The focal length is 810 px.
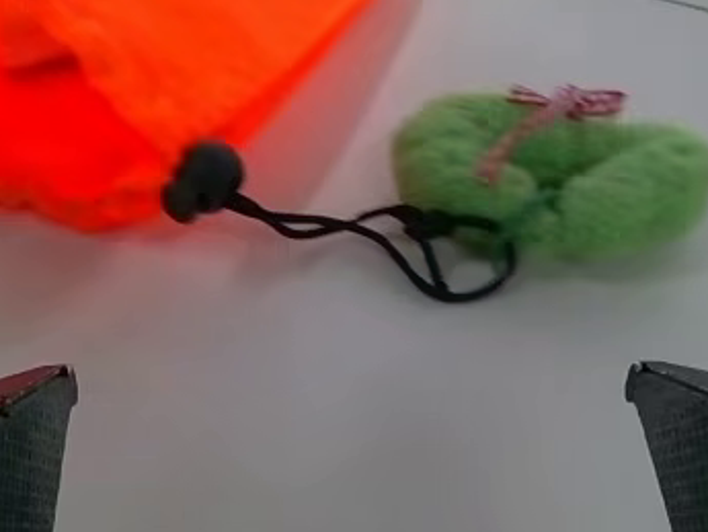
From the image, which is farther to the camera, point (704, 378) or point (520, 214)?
point (520, 214)

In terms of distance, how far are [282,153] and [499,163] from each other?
0.07 meters

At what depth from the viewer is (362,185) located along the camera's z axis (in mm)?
228

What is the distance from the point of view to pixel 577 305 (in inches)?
7.65

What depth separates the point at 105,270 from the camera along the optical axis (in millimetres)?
196

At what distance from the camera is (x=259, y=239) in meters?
0.21

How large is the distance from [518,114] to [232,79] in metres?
0.08

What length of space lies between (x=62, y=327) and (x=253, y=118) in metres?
0.08

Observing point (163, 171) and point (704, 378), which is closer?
point (704, 378)

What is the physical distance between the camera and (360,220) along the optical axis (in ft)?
0.70

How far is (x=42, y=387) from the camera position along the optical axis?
88 millimetres

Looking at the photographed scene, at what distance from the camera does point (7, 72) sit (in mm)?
226

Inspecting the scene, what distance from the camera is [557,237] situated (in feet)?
0.67

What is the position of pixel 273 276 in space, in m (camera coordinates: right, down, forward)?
(-0.020, 0.003, 0.198)

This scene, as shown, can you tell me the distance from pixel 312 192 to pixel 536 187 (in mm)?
59

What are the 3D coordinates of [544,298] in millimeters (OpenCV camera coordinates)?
(45, 8, 196)
